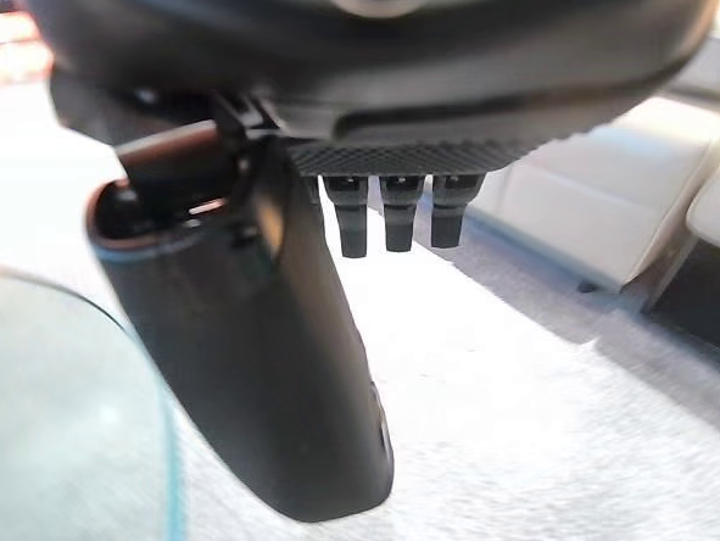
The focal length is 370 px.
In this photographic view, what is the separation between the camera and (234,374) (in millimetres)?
66

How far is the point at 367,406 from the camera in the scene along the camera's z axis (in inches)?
3.42

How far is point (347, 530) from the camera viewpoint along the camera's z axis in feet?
1.39

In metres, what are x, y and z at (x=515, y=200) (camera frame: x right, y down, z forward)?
(0.323, -0.145, 0.754)

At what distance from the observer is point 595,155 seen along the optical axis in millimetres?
593

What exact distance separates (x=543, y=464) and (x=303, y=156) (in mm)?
557

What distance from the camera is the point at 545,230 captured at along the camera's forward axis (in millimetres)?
727

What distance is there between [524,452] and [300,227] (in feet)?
1.80

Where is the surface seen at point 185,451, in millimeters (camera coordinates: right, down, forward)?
(-243, 253, 512)

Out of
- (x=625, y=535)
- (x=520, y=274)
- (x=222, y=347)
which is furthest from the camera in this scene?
(x=520, y=274)

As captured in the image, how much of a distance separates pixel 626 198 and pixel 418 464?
20.57 inches

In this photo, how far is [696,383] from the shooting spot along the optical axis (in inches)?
22.28

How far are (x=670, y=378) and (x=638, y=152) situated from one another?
361mm

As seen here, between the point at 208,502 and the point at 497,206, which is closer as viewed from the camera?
the point at 208,502

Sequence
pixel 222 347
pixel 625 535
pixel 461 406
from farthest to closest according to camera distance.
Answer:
1. pixel 461 406
2. pixel 625 535
3. pixel 222 347

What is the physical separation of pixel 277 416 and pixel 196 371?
0.73 inches

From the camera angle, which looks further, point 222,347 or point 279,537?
point 279,537

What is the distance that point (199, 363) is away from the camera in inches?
2.49

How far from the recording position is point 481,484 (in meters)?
0.46

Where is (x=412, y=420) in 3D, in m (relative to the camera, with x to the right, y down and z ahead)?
(0.077, 0.221, 0.531)

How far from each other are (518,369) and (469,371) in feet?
0.27

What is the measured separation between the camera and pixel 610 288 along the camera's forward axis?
0.66 metres
